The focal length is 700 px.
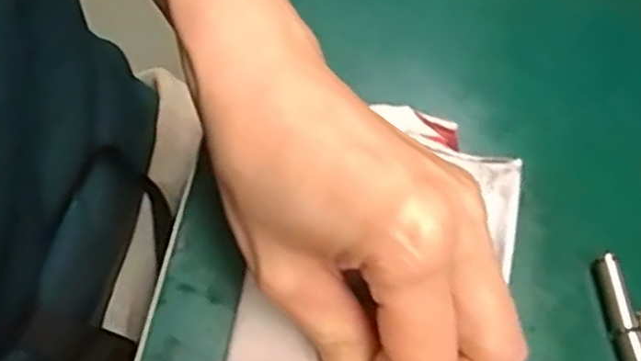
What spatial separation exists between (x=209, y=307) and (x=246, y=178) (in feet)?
0.19

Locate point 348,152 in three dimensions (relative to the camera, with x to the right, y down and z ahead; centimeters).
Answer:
(0.7, -0.7, 18.8)

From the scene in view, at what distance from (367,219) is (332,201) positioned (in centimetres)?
1.1

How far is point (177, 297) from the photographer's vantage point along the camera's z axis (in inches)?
9.05

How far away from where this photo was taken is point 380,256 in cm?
17.7

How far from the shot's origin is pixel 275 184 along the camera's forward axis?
0.619 ft

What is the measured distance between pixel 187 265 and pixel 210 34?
0.08 meters

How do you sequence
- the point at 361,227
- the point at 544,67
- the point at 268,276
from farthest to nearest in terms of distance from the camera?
the point at 544,67
the point at 268,276
the point at 361,227

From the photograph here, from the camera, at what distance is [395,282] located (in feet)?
0.58

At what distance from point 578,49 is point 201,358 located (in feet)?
0.83

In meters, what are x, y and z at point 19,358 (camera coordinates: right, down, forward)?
(-0.138, 0.081, 0.321)

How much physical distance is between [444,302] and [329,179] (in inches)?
1.66

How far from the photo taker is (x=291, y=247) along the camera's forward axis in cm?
19.2

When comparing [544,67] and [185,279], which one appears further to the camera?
[544,67]

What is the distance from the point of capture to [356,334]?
0.682 ft

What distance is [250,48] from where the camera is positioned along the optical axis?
0.685 ft

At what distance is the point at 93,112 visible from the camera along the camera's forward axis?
1.015 ft

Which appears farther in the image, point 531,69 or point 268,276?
point 531,69

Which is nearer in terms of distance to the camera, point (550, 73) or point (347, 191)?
point (347, 191)

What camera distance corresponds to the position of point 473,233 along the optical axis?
185 millimetres

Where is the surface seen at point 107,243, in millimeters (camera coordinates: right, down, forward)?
(-113, 34, 371)

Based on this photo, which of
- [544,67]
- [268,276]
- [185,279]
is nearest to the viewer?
[268,276]
